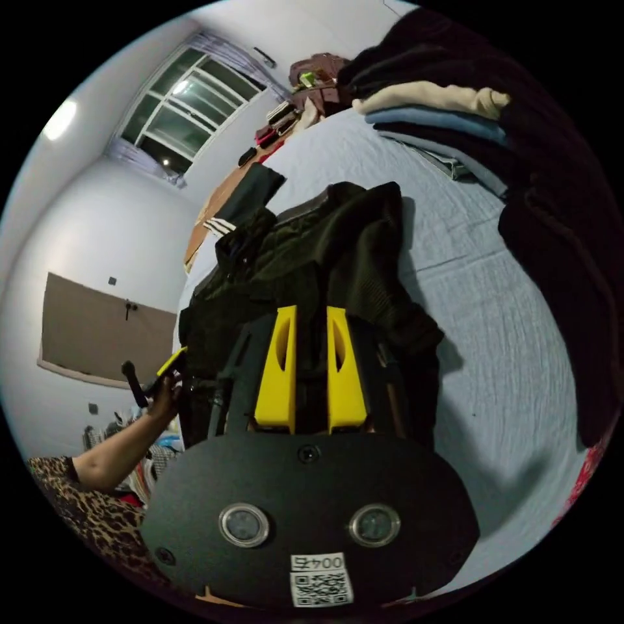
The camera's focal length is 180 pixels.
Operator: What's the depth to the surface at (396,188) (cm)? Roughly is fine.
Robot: 19 cm
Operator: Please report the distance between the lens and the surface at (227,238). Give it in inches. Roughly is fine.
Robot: 16 in
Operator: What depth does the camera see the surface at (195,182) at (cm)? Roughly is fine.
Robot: 244 cm
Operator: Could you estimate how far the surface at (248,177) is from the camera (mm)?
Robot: 515 mm
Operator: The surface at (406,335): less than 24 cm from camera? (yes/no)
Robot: yes
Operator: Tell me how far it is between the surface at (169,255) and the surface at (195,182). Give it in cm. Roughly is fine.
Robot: 164 cm
